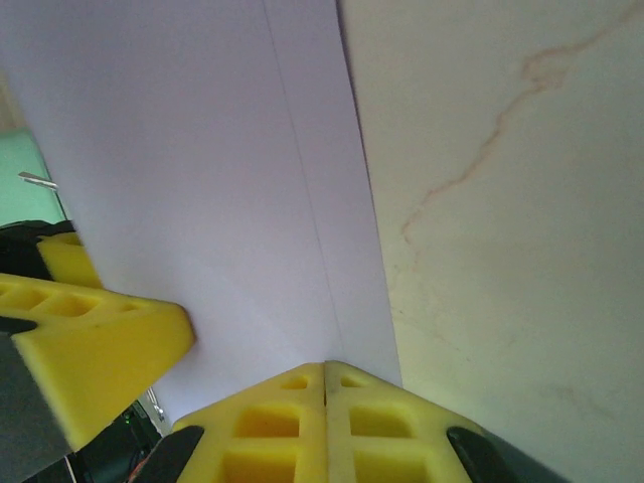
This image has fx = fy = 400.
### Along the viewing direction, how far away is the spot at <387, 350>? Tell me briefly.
The depth of the spot at <387, 350> is 74 mm.

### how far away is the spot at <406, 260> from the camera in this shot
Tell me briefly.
From where the picture was taken, the spot at <406, 260> is about 64 mm away.

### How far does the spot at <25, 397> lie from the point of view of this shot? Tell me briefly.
From where the picture was taken, the spot at <25, 397> is about 94 mm away.

